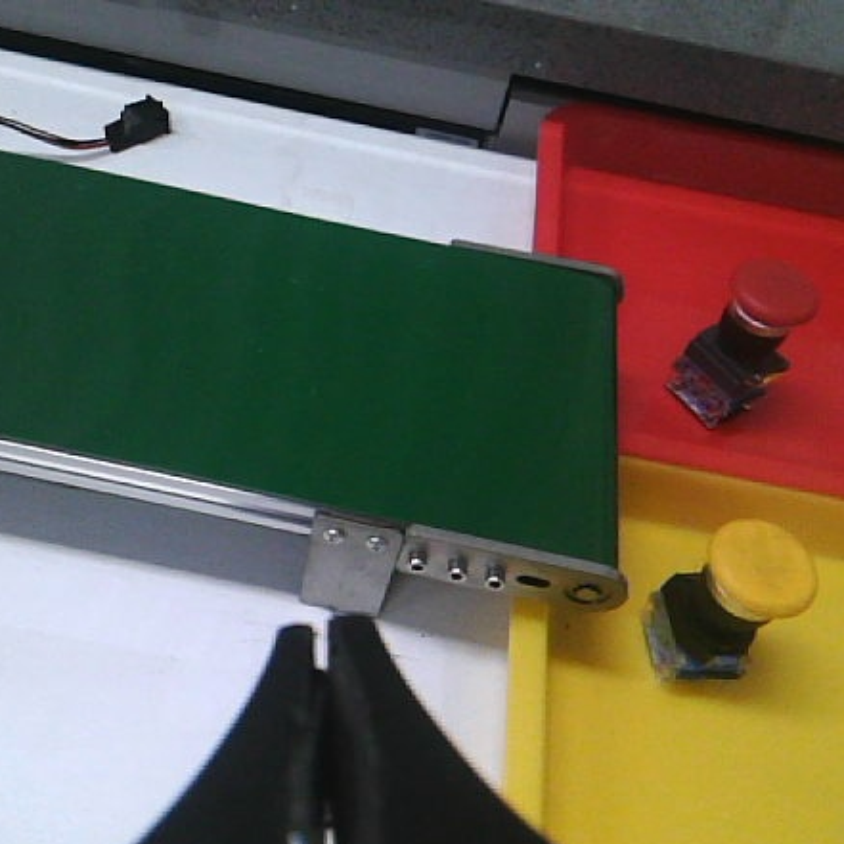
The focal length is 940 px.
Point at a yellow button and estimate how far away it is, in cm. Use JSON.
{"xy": [764, 575], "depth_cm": 32.9}
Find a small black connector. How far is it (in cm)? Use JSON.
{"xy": [142, 123], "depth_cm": 54.2}
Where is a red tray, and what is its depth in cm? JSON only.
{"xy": [661, 199], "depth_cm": 56.3}
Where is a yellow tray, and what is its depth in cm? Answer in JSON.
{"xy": [772, 793], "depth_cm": 35.8}
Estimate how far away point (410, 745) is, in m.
0.083
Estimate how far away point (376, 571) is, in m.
0.355
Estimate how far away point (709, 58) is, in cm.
50.0
